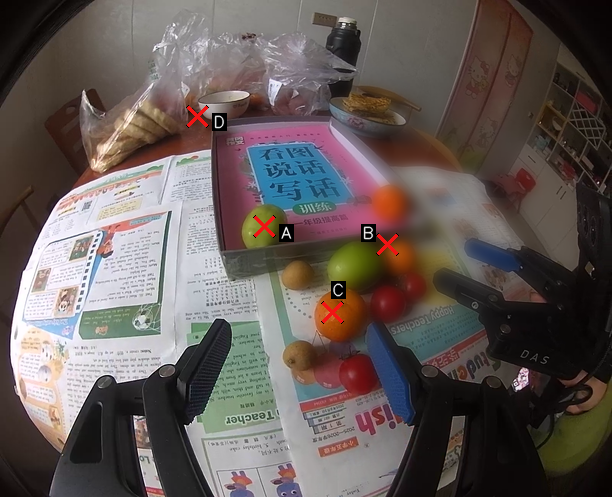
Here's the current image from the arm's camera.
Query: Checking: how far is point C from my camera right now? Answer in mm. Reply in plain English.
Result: 164 millimetres or so.
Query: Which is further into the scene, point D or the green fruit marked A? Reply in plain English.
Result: That's point D.
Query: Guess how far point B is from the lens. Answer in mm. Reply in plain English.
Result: It's about 215 millimetres away.
